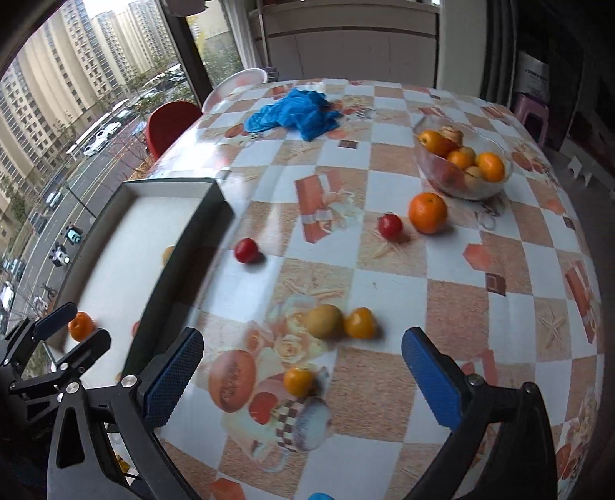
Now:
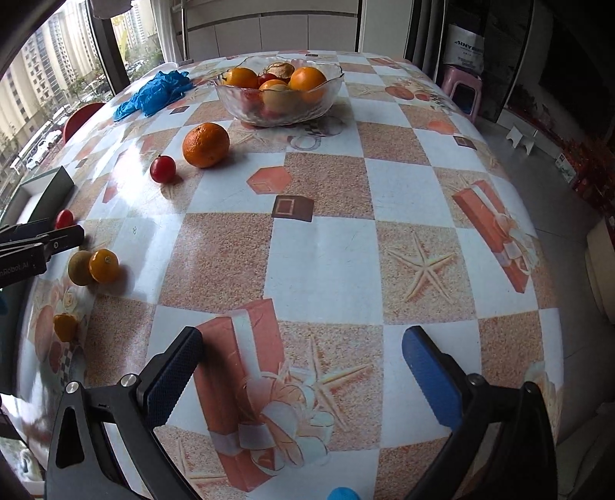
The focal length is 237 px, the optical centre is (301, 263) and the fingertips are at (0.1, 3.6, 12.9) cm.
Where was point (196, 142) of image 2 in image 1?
[429, 214]
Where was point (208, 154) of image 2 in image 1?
[436, 225]
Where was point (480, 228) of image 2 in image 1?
[576, 299]
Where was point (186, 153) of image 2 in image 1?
[417, 220]
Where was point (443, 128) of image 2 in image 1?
[556, 208]
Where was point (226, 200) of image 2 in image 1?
[454, 271]
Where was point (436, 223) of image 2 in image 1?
[558, 296]
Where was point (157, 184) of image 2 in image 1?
[381, 239]
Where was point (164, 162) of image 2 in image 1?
[394, 221]
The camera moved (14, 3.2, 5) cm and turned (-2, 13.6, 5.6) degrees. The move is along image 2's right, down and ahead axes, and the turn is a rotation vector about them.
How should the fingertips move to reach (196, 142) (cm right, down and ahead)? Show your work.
Match in image 1: (429, 214)
Lens distortion: too large to triangulate
Depth by eye ≈ 14.6 cm
Right of the camera ≈ -7.8 cm
Down from the camera ≈ -8.9 cm
From the fingertips = (right, down, depth) − fingertips = (-7.8, -8.9, 14.6) − (0.1, 3.6, 12.9) = (-7.9, -12.5, 1.7) cm
Between the fingers? no
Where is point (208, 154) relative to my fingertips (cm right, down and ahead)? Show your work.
Match in image 1: (436, 225)
Lens distortion: too large to triangulate
Depth by eye ≈ 15.3 cm
Right of the camera ≈ -6.9 cm
Down from the camera ≈ -8.1 cm
From the fingertips = (right, down, depth) − fingertips = (-6.9, -8.1, 15.3) − (0.1, 3.6, 12.9) = (-7.0, -11.7, 2.4) cm
Between the fingers? no
